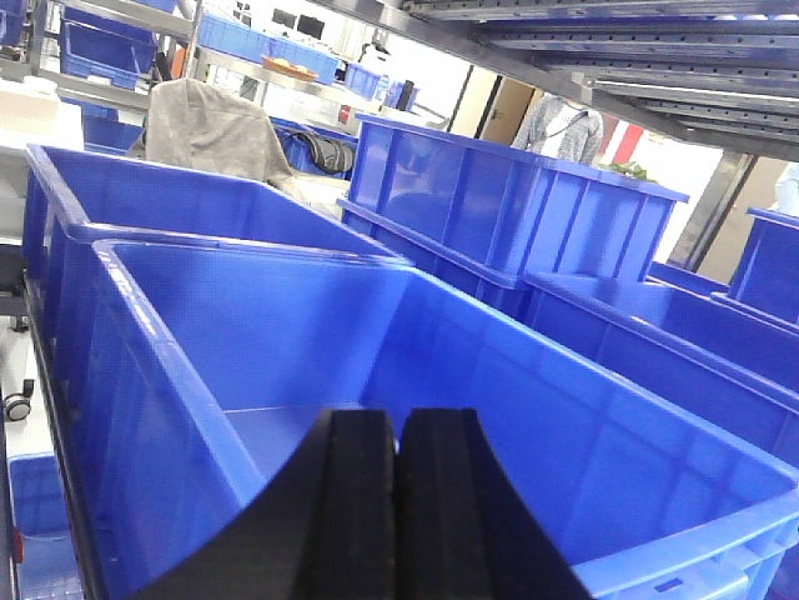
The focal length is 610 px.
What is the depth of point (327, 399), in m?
0.671
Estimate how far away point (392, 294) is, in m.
0.667
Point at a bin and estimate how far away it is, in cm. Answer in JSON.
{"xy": [519, 211], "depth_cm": 79.6}
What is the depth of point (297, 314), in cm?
61.6
